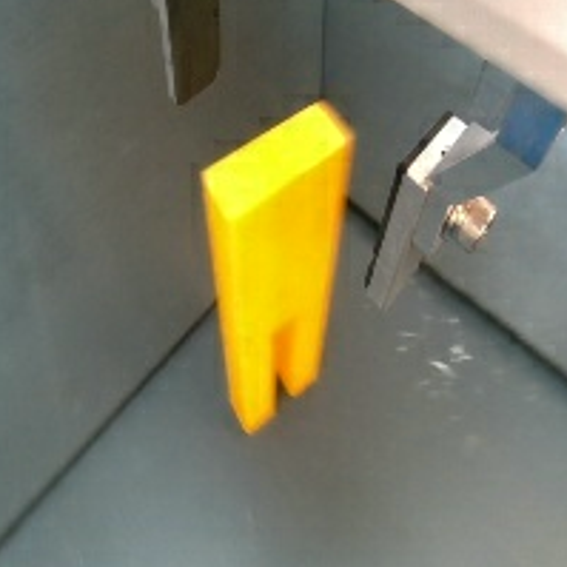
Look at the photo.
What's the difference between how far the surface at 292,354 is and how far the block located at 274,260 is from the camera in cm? 7.0
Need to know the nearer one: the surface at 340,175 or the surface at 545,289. surface at 340,175
